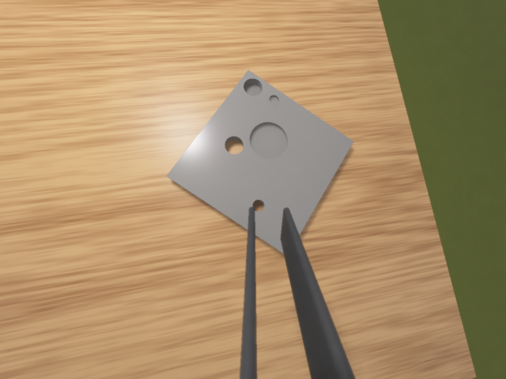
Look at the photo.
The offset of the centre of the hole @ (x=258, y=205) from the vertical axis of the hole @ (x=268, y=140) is 3.6 in.
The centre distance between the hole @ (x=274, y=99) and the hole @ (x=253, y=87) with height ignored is 1.4 in.
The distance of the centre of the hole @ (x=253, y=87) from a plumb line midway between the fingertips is 7.2 in.
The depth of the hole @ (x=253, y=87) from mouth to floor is 0.4 in.
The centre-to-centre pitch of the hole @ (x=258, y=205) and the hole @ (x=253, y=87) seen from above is 6.6 in.
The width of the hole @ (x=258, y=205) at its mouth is 0.6 in.
